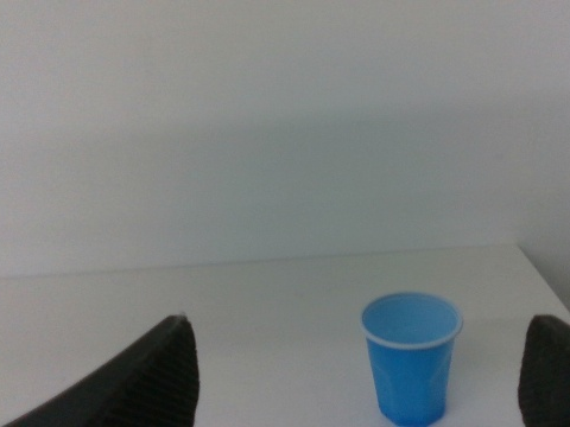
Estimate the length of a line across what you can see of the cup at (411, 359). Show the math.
Actual size: about 5.5 cm
Endpoints: (369, 359), (451, 359)
Size in the image = 451 - 369 = 82 px
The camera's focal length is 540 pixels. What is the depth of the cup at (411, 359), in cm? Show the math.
Depth = focal length * actual size / size in the image = 540 * 5.5 / 82 = 36.2 cm
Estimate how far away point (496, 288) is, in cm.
56.3
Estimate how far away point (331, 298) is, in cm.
57.2
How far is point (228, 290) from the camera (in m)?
0.608
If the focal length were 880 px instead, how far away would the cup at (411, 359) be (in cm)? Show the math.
Depth = focal length * actual size / size in the image = 880 * 5.5 / 82 = 59.0 cm
